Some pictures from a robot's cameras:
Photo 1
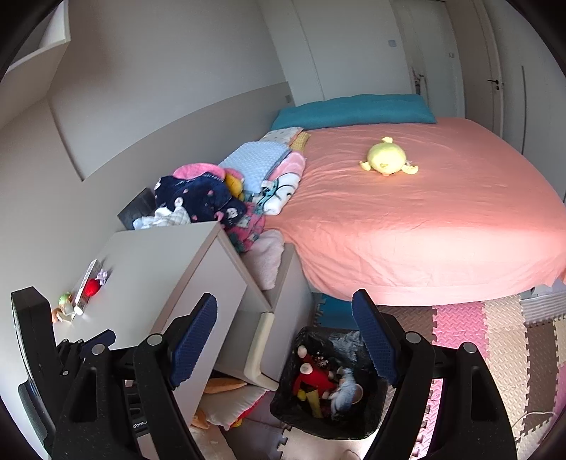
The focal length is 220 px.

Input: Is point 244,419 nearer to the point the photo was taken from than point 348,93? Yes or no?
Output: yes
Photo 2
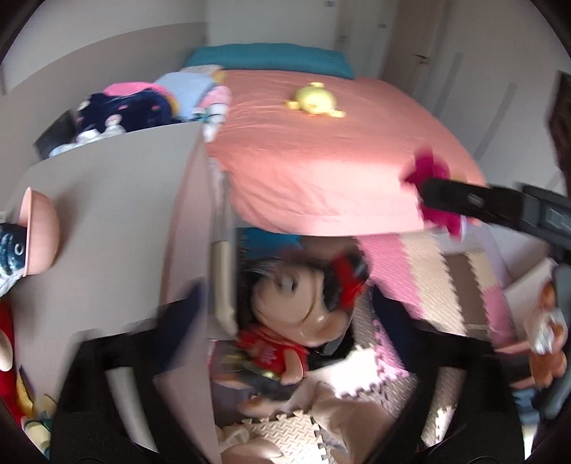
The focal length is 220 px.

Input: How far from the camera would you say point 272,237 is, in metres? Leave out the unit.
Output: 1.09
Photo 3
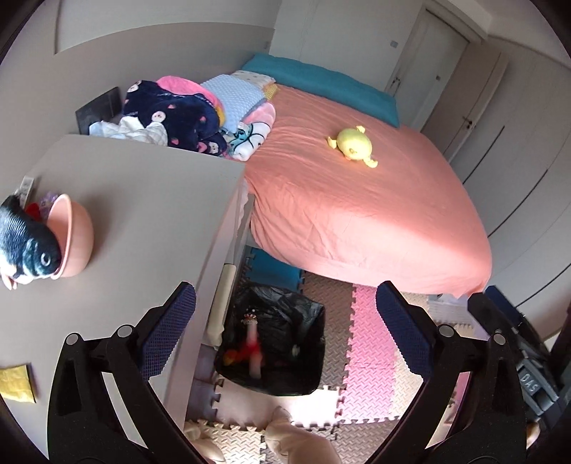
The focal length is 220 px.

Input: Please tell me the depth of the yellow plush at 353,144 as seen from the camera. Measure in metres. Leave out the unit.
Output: 0.94
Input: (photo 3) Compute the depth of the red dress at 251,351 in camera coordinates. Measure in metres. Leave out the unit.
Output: 0.72
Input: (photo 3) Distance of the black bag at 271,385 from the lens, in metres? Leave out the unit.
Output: 0.60
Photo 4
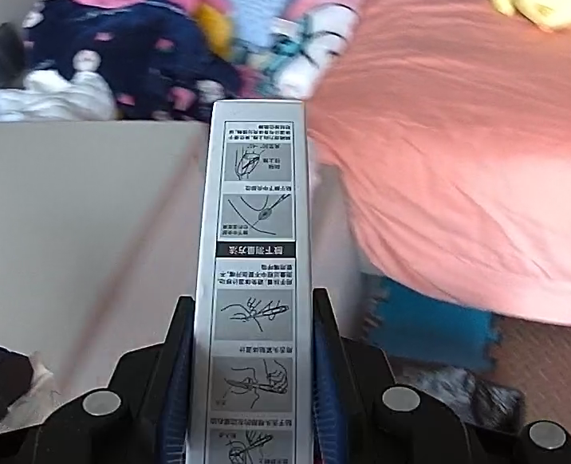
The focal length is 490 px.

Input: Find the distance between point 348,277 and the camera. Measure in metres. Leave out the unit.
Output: 0.92
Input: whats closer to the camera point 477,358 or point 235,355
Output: point 235,355
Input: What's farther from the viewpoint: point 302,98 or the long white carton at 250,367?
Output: point 302,98
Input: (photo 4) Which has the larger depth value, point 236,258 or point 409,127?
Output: point 409,127
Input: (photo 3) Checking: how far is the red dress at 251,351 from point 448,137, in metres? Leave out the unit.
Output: 3.11
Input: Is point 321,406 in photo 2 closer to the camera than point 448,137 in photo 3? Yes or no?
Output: yes
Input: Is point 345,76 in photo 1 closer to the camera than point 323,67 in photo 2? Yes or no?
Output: no
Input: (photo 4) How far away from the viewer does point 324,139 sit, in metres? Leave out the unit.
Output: 0.78
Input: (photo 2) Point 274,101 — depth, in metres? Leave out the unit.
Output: 1.00
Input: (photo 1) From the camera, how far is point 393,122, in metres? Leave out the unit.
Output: 1.38
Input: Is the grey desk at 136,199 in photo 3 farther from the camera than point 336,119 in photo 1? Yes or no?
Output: no
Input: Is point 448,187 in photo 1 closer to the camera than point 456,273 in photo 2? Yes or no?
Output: yes
